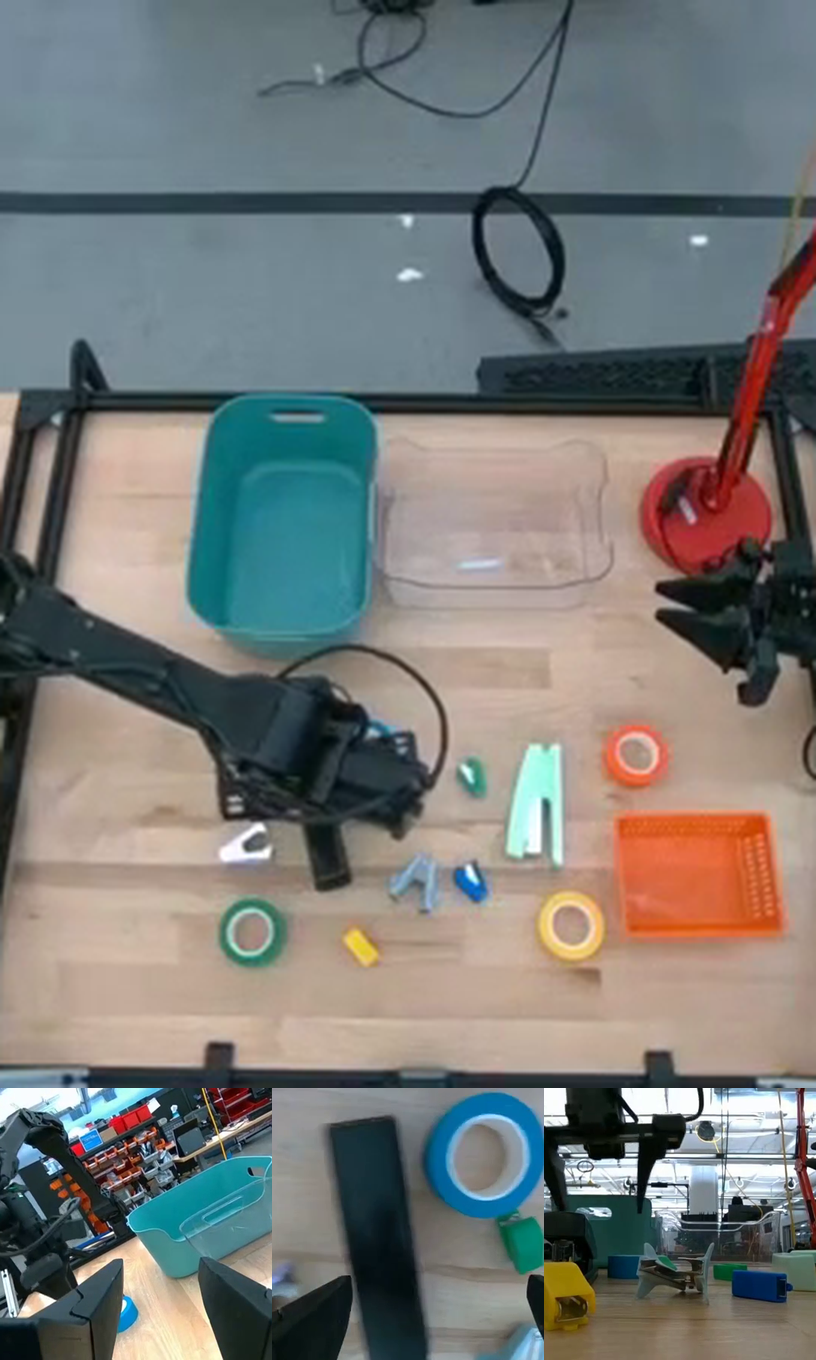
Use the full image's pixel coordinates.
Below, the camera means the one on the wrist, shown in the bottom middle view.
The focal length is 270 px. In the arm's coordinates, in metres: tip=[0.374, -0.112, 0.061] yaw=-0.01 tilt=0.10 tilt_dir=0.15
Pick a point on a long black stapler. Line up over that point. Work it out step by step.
Long black stapler: at (377, 1242)
Where the gripper would land: (419, 1232)
Offset right in the image ~ -0.024 m
Offset up in the image ~ 0.010 m, after correcting for the viewing angle (in raw pixels, the point is below the landing spot)
Image right, in the arm's axes = (cos(yaw), sin(yaw)) = (cos(-0.01), sin(-0.01)) = (1.000, -0.010)
Image up, in the arm's axes = (-sin(yaw), cos(yaw)) = (0.010, 1.000)
Move = offset right * image right + offset up * image up = -0.024 * (1.000, -0.010) + 0.010 * (0.010, 1.000) = (-0.024, 0.010) m
Target = tip + move = (0.374, -0.112) + (-0.024, 0.010) = (0.350, -0.102) m
Length of the move = sqrt((-0.024)**2 + 0.010**2) = 0.026 m
Lined up before the move (within 0.02 m)? 0.026 >= 0.02, so no
